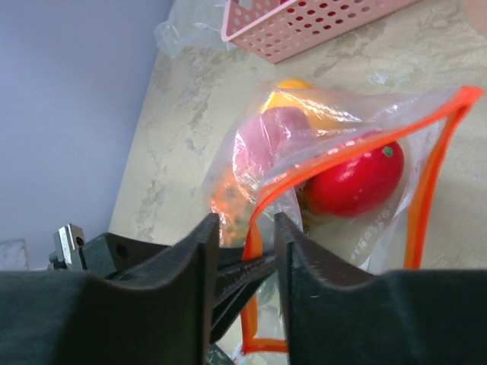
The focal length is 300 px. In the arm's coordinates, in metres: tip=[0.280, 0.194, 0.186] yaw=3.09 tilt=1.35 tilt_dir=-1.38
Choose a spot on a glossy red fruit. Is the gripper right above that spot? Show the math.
Glossy red fruit: pixel (347, 190)
Where the gripper would land: (390, 250)
Error right in the picture ~ 0.002 m
Error up in the picture ~ 0.039 m
Picture right, in the arm's axes = (cos(yaw), sin(yaw)) = (cos(3.09), sin(3.09)) = (-0.999, 0.052)
Picture up, in the arm's axes = (-sin(yaw), cos(yaw)) = (-0.052, -0.999)
Move = error right * picture right + error up * picture up = 0.002 * (-0.999, 0.052) + 0.039 * (-0.052, -0.999) = (-0.004, -0.039) m
Goal = tip + move = (0.280, 0.194) + (-0.004, -0.039) = (0.276, 0.155) m
Distance to move = sqrt((-0.004)**2 + (-0.039)**2) = 0.039 m
Lined up (within 0.02 m)? 0.039 >= 0.02, so no
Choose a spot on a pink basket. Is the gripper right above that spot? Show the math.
Pink basket: pixel (275, 30)
Where the gripper would land: (390, 250)
Error right in the picture ~ -0.060 m
Error up in the picture ~ 0.250 m
Picture right, in the arm's axes = (cos(yaw), sin(yaw)) = (cos(3.09), sin(3.09)) = (-0.999, 0.052)
Picture up, in the arm's axes = (-sin(yaw), cos(yaw)) = (-0.052, -0.999)
Move = error right * picture right + error up * picture up = -0.060 * (-0.999, 0.052) + 0.250 * (-0.052, -0.999) = (0.047, -0.253) m
Goal = tip + move = (0.280, 0.194) + (0.047, -0.253) = (0.327, -0.059) m
Distance to move = sqrt(0.047**2 + (-0.253)**2) = 0.257 m
Lined up (within 0.02 m)? 0.257 >= 0.02, so no
